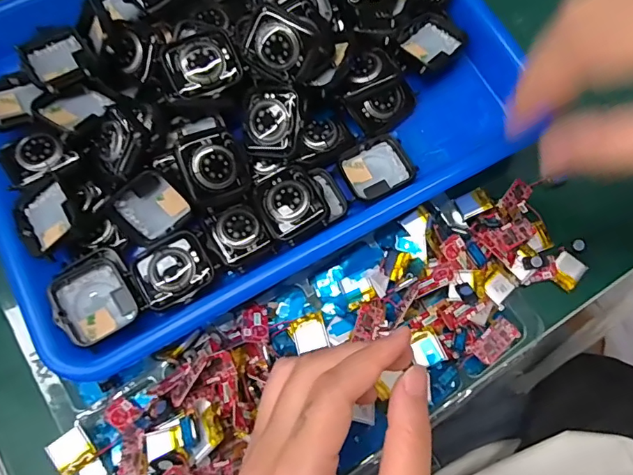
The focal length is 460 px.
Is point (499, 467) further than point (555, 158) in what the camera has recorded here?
Yes

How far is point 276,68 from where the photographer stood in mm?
267

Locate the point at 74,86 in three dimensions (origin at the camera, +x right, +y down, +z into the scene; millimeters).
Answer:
(-147, -94, 294)

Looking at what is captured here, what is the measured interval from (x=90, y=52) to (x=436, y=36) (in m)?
0.218

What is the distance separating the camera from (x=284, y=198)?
26.7 centimetres

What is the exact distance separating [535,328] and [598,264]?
0.062 metres

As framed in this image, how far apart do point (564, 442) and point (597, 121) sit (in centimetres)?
23.6

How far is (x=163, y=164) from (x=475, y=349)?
0.686 ft

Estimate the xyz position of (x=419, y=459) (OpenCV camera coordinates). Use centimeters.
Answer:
(4.1, 8.7, 18.3)

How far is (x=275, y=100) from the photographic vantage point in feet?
0.880

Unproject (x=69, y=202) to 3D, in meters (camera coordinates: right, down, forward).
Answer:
(-0.136, -0.020, 0.267)

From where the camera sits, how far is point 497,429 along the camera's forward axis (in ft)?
1.366

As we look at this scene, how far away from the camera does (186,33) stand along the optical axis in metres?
0.282

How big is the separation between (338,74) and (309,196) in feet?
0.248

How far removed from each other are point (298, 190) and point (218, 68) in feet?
0.275

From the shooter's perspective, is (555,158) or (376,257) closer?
(555,158)

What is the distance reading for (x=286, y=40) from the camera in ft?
0.849

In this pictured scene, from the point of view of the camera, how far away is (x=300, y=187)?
0.268 m

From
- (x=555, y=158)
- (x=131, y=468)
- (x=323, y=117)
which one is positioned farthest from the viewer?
(x=323, y=117)

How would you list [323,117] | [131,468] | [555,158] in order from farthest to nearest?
[323,117] → [131,468] → [555,158]

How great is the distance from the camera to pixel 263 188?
0.278m

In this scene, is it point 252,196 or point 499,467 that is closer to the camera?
point 252,196

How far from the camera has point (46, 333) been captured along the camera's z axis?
0.832ft
